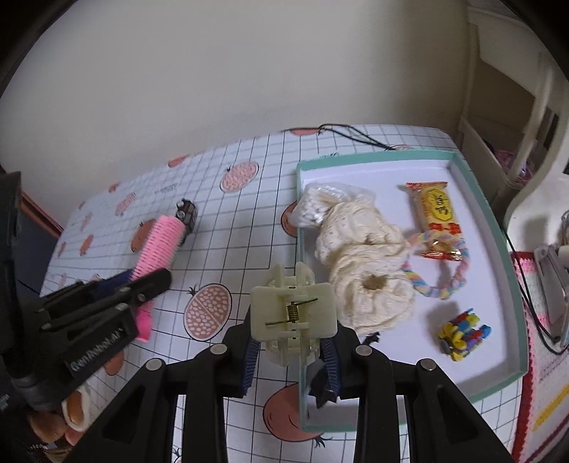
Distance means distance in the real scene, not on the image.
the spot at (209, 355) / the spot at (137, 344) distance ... 25.3 centimetres
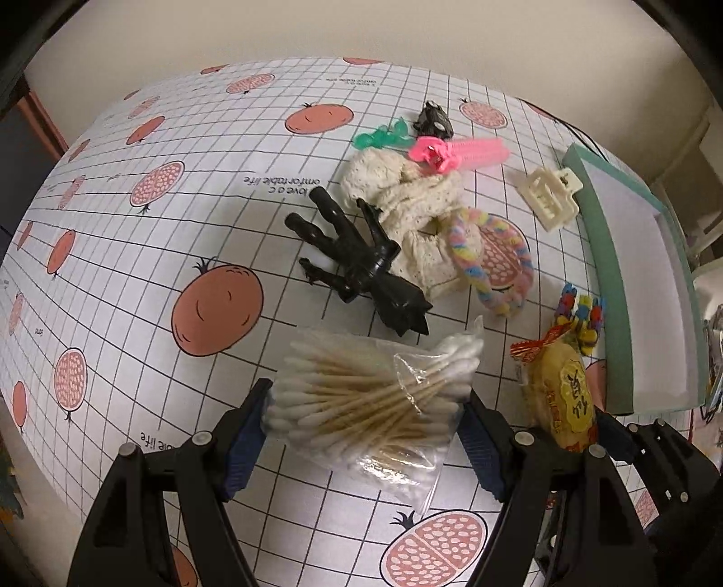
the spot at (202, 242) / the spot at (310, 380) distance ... 15.6 centimetres
